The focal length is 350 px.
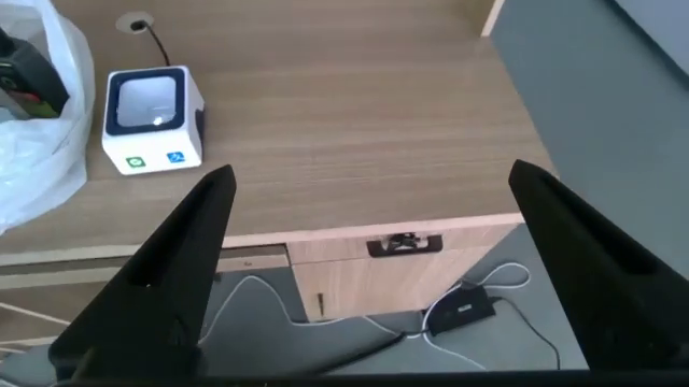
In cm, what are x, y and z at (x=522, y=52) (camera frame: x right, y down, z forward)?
(87.2, -68.7, 170.6)

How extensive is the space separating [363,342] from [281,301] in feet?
0.878

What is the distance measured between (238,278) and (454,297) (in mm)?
676

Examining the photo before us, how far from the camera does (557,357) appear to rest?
3.480 feet

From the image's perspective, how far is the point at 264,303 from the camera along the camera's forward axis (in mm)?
1046

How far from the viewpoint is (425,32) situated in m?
0.595

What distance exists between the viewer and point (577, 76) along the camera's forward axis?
165.4cm

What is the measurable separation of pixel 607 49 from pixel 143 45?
208.1cm

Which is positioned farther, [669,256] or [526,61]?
[526,61]

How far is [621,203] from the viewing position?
1346 mm

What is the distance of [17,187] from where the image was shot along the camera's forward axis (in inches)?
14.41

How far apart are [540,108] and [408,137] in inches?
53.16

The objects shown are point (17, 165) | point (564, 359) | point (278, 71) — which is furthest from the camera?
point (564, 359)

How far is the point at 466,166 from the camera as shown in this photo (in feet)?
1.538

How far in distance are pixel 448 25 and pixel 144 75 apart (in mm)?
484

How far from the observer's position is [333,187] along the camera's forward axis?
440 mm

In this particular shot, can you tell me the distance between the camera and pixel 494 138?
495mm

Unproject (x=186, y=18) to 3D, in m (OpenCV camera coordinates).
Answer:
(-0.260, -0.290, 0.582)

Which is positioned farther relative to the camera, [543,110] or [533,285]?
[543,110]

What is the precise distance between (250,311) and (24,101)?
0.772 meters

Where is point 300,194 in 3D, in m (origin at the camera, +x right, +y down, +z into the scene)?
(-0.052, 0.001, 0.433)

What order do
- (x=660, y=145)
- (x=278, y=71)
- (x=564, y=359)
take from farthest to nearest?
1. (x=660, y=145)
2. (x=564, y=359)
3. (x=278, y=71)

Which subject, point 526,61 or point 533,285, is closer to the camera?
point 533,285
